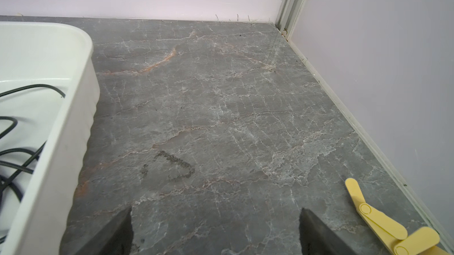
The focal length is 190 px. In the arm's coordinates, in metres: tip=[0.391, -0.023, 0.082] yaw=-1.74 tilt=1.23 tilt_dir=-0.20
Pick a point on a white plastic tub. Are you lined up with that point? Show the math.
White plastic tub: pixel (2, 57)
Spot straight below the gripper: (206, 251)
Error right in the picture ≈ -0.223 m
Error up in the picture ≈ 0.154 m
Picture right, in the arm's axes = (cos(yaw), sin(yaw)) = (cos(-1.74), sin(-1.74)) = (-0.168, -0.986)
Picture up, in the arm's axes = (-sin(yaw), cos(yaw)) = (0.986, -0.168)
Move = error right × picture right + error up × picture up = -0.223 × (-0.168, -0.986) + 0.154 × (0.986, -0.168) = (0.189, 0.194) m
Goal = tip + move = (0.391, -0.023) + (0.189, 0.194) = (0.580, 0.171) m
Length of the move = √(0.189² + 0.194²) = 0.271 m
Lined up (within 0.02 m)? 0.271 ≥ 0.02, so no
